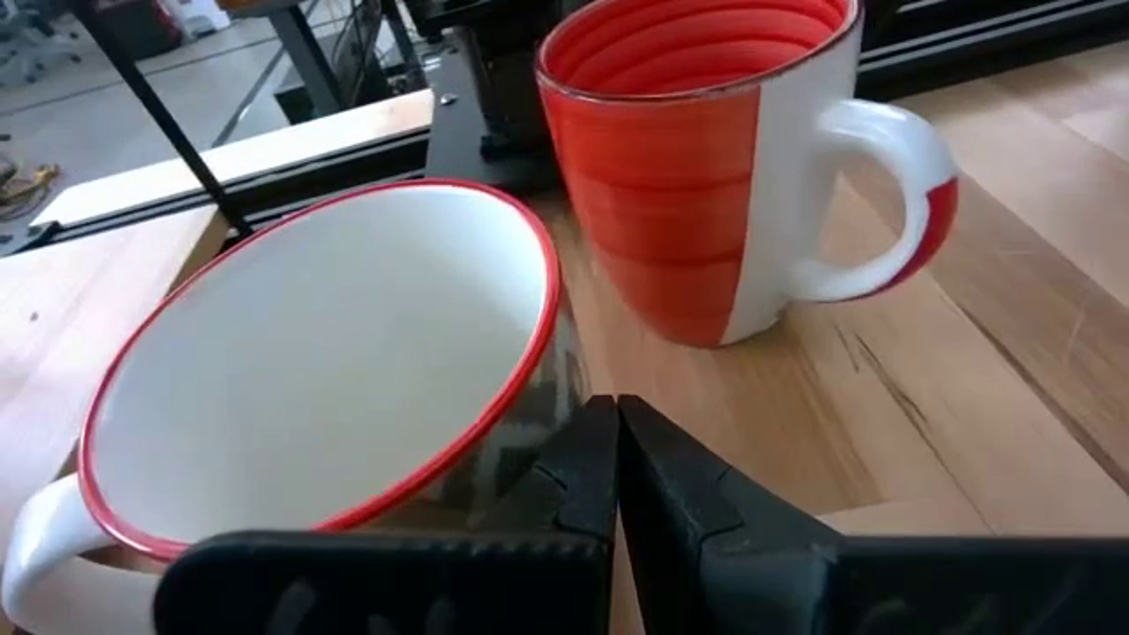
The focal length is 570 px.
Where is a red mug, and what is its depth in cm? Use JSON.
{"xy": [708, 177], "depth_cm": 14.4}
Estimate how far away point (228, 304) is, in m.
0.122
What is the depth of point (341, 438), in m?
0.144
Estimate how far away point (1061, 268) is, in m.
0.199
